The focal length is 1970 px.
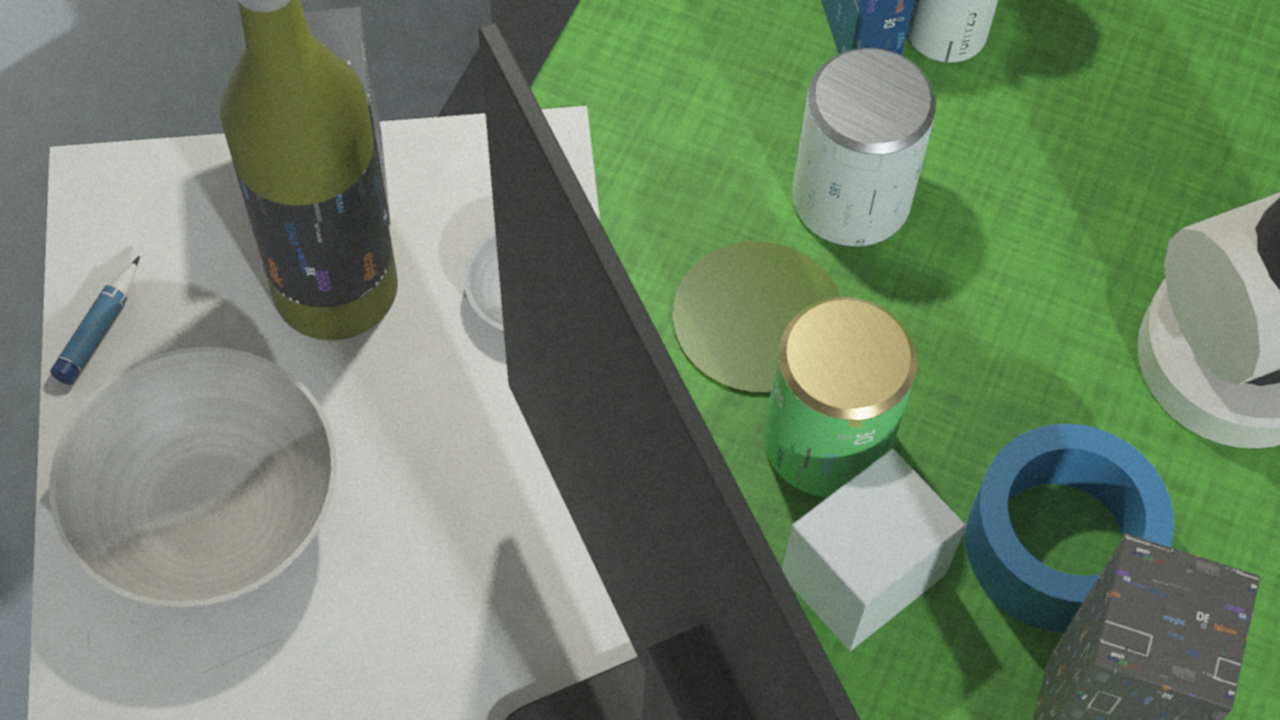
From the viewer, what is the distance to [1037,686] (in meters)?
1.082

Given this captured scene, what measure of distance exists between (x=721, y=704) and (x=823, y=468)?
330mm

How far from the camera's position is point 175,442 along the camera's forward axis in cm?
113.1

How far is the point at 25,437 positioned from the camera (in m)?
1.583

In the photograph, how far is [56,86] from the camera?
55.94 inches

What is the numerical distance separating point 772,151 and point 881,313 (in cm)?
21.4

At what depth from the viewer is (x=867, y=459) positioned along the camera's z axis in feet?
3.579

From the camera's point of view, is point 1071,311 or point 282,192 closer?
point 282,192

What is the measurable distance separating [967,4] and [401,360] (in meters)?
0.412

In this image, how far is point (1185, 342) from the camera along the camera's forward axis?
1.145m

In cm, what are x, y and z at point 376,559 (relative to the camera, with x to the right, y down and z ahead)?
(-14.8, 11.2, 110.7)

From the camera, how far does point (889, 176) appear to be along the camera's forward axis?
1.141m

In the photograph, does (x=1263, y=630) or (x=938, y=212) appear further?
(x=938, y=212)

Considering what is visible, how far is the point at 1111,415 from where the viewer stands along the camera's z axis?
3.810 feet

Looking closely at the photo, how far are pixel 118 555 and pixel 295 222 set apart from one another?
0.693 ft

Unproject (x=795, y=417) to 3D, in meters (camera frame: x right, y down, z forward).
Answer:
(0.084, 0.031, 1.063)
